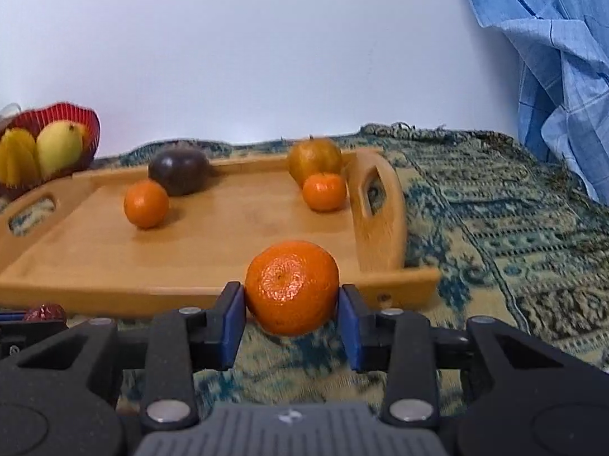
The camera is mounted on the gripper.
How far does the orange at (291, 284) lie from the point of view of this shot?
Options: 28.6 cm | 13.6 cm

13.6 cm

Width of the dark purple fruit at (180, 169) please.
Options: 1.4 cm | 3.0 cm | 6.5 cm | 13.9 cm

6.5 cm

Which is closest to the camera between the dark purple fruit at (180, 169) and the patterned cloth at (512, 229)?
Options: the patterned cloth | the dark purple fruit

the patterned cloth

